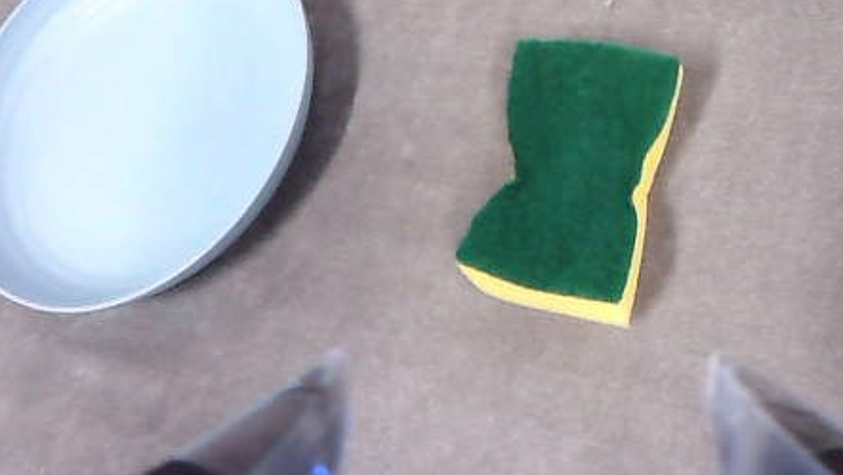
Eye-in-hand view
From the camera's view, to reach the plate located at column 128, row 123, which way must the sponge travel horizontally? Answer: left
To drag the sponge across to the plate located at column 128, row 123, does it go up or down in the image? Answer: up
